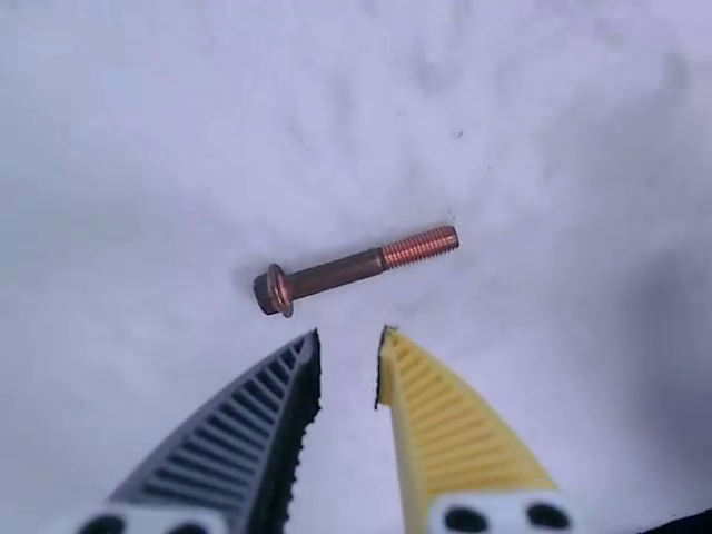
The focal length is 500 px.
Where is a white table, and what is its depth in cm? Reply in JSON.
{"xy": [134, 134], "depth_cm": 17.0}
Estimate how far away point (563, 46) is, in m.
0.161
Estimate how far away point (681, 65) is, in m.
0.165
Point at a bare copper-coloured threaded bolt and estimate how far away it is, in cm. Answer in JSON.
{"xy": [356, 268], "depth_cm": 18.3}
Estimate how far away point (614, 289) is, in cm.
20.3
